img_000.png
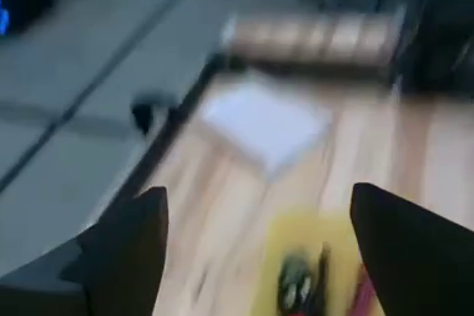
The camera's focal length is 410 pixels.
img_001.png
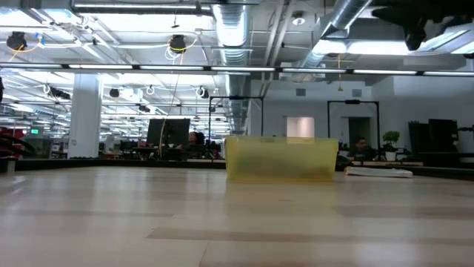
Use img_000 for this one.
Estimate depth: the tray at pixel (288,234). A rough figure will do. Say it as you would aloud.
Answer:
four hundred seventy-eight millimetres
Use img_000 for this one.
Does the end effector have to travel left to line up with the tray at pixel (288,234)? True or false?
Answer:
false
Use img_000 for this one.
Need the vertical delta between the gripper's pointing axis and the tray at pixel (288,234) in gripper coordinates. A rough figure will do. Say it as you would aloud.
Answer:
two hundred twenty-one millimetres down
